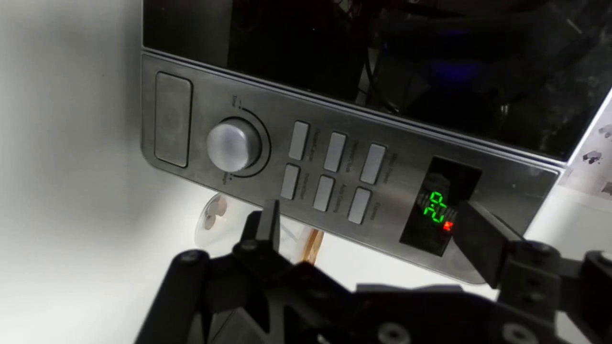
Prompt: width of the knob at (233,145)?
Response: Approx. 3.6 cm

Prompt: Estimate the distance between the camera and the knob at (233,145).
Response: Approx. 21.1 cm

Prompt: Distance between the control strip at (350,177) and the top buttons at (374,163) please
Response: Approx. 1.7 cm

